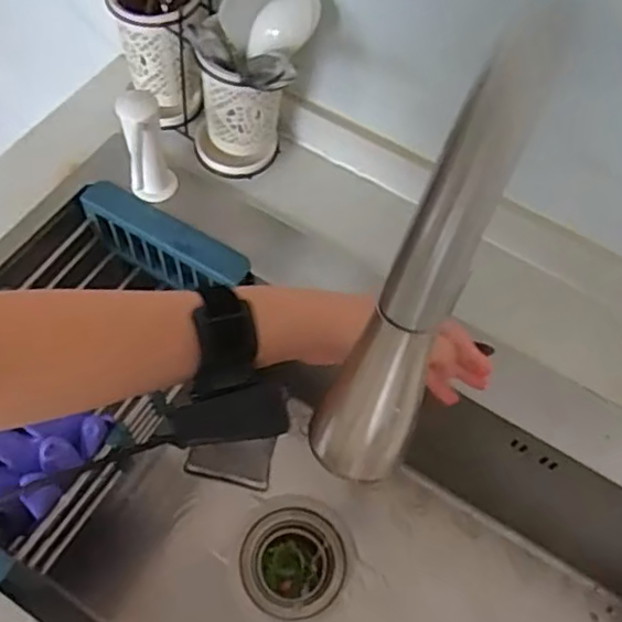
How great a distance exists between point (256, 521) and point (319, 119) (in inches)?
17.12

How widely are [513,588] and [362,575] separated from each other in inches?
6.14

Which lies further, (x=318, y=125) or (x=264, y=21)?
(x=318, y=125)

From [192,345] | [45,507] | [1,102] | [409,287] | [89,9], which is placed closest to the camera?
[409,287]

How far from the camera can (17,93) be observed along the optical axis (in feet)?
4.40

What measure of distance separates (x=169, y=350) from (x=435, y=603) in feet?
1.57

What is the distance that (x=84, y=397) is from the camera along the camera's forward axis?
395 mm

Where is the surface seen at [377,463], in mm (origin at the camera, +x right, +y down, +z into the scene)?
(31, 70, 320)

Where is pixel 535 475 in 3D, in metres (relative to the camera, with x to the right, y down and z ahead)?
(0.228, 0.167, 0.708)

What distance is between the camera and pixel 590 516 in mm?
690

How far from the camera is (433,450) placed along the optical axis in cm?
74.9

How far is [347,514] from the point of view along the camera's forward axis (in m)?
0.78

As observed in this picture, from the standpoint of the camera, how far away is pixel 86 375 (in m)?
0.39

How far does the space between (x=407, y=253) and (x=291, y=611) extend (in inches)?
21.70

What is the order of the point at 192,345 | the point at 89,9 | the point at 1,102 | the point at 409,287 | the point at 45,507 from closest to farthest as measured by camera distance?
the point at 409,287
the point at 192,345
the point at 45,507
the point at 89,9
the point at 1,102

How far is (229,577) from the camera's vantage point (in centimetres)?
76.8

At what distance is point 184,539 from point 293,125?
1.602 ft

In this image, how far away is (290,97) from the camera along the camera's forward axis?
708mm

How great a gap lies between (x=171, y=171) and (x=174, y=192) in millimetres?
23

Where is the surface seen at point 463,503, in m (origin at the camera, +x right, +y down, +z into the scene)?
(0.167, 0.210, 0.763)

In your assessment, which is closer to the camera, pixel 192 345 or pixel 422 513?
pixel 192 345

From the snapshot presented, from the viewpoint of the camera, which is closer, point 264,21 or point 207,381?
point 207,381

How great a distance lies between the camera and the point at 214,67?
0.61m
